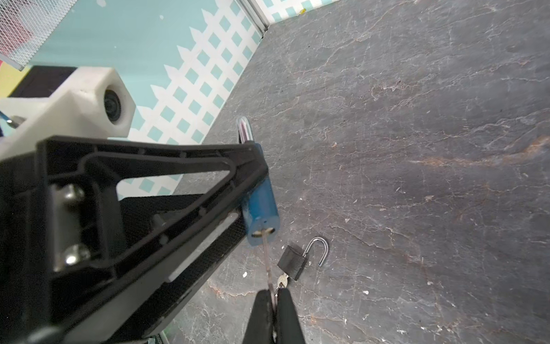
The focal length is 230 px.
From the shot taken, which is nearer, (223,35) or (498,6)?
(498,6)

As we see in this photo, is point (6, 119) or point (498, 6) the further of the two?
point (498, 6)

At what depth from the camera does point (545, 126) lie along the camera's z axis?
0.212 m

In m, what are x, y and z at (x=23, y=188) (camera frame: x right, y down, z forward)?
(-0.082, 0.005, 0.075)

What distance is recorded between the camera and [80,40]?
0.484 m

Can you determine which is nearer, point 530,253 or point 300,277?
point 530,253

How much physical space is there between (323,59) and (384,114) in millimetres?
202

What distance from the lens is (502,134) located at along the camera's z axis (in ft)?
0.751

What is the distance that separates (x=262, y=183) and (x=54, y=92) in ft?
0.393

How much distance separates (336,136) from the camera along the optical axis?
0.353 metres

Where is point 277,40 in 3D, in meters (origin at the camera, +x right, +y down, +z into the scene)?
(0.006, -0.324, 0.617)

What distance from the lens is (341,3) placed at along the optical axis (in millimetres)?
508

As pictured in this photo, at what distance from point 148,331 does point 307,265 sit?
0.705 ft

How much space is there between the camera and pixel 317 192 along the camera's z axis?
32.9 cm

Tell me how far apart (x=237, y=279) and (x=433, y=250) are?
25.2cm

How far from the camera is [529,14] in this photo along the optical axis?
0.264 m

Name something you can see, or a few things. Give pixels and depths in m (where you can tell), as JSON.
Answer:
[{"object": "key", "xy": [267, 259]}, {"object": "blue padlock", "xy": [260, 204], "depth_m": 0.098}]

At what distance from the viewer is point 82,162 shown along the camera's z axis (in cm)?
8.1
